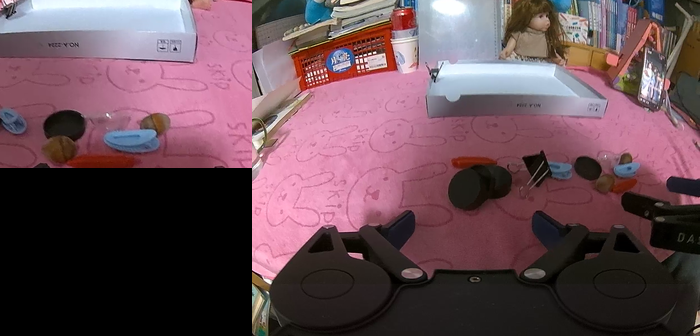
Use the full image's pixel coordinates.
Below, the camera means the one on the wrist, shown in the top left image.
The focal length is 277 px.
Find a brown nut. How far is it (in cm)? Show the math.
Position in the image: (154, 121)
Edge pixels: (144, 117), (168, 128)
Span in the image = sqrt((168 - 144)^2 + (128 - 117)^2) = 26 px
Actual span ≈ 2.0 cm
Depth = focal length * actual span / span in the image = 277 * 2.0 / 26 = 21.3 cm
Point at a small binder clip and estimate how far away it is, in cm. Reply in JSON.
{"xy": [10, 10], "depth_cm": 41.6}
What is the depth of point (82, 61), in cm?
30.8
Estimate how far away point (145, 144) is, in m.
0.188
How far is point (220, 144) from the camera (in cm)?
20.1
